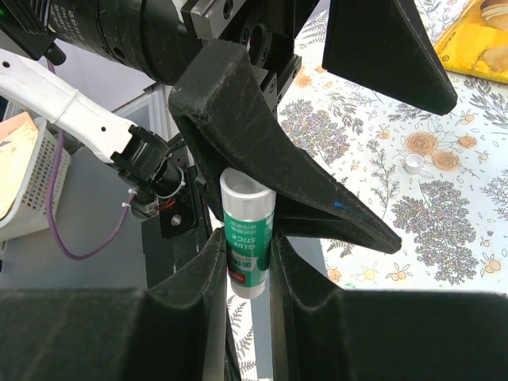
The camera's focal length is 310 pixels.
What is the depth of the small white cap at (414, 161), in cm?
41.9
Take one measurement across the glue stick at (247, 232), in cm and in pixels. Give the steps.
Real size ≈ 1.8 cm
Endpoints: (225, 234), (271, 230)
Size in the image = √((271 - 225)² + (234 - 230)²) = 46 px
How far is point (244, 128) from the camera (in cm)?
8.6
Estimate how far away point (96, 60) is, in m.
0.66
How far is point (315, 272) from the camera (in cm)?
9.3
